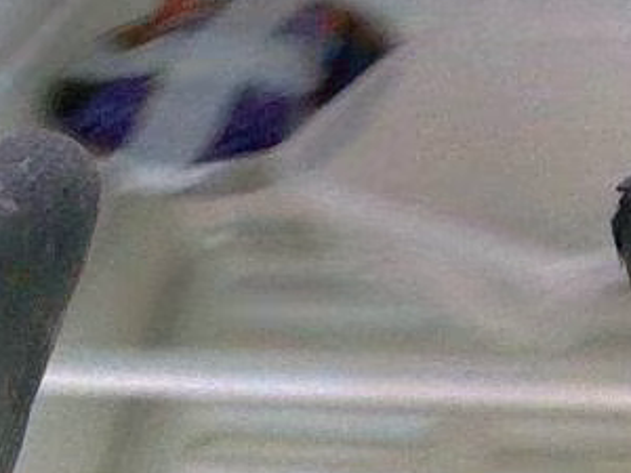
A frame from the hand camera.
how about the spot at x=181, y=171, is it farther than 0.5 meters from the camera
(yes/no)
No.

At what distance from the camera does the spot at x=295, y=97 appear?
Depth: 0.328 meters.

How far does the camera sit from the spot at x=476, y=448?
Looks like 0.399 meters.

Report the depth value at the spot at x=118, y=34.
It's about 0.374 meters away.

